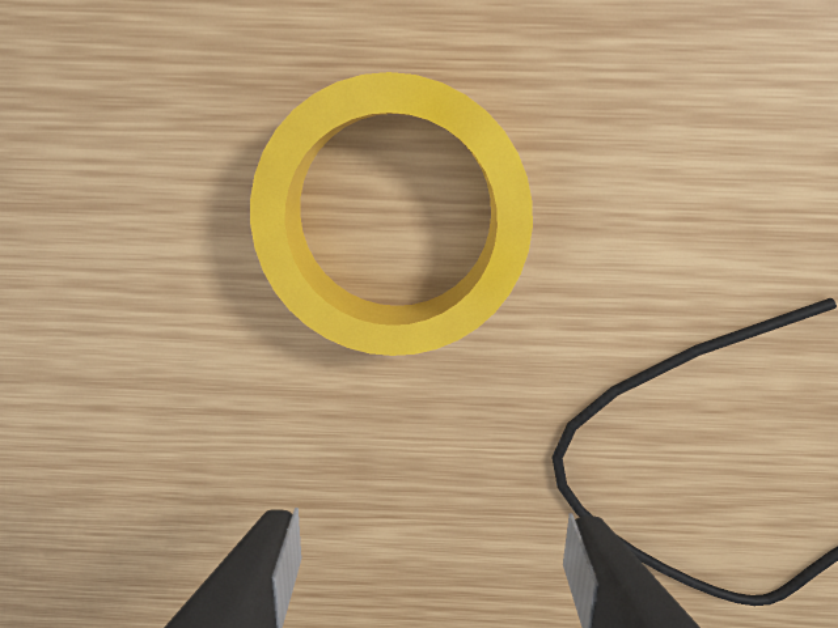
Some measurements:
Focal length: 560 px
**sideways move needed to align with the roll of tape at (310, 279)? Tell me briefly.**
From here, 0.05 m to the left.

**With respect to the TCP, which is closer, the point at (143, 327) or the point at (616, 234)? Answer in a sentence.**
The point at (616, 234) is nearest.

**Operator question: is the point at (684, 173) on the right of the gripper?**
yes

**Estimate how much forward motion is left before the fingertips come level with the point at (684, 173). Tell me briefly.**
Estimated 0.12 m.

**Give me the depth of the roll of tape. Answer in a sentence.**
That's 0.21 m.

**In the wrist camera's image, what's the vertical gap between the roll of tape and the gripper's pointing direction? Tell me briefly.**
Around 0.03 m up, I think.

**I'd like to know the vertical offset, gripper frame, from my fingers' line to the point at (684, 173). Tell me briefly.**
A correction of 0.07 m up.

